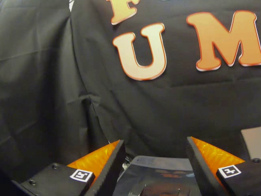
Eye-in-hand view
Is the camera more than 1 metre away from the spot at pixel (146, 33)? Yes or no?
No
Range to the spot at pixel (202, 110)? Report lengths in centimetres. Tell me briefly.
The range from the camera to the spot at pixel (202, 110) is 59.3 centimetres.
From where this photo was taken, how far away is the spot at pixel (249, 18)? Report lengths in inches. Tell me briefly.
The spot at pixel (249, 18) appears at a camera distance of 11.4 inches.
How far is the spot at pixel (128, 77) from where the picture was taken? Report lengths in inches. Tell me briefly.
The spot at pixel (128, 77) has a depth from the camera of 29.9 inches.
